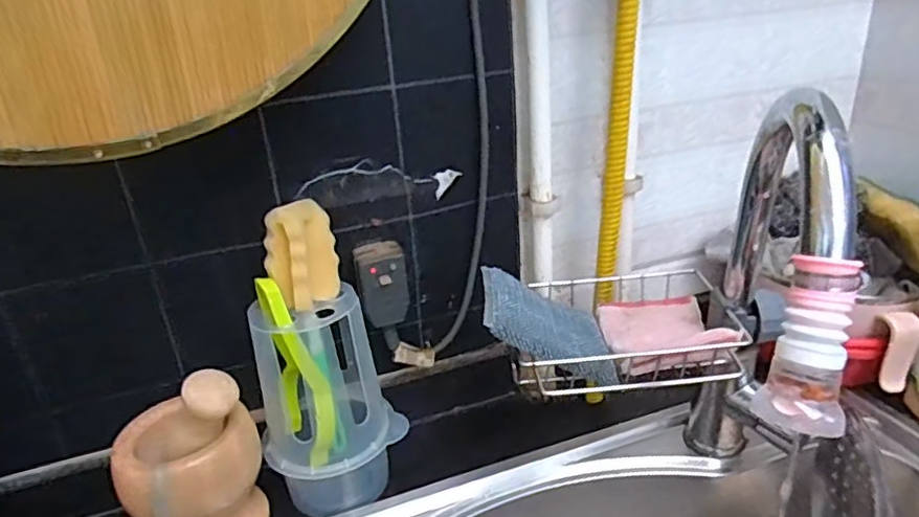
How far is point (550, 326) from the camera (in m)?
0.49
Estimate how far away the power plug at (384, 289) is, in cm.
55.1
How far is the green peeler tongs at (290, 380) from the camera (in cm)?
50.8
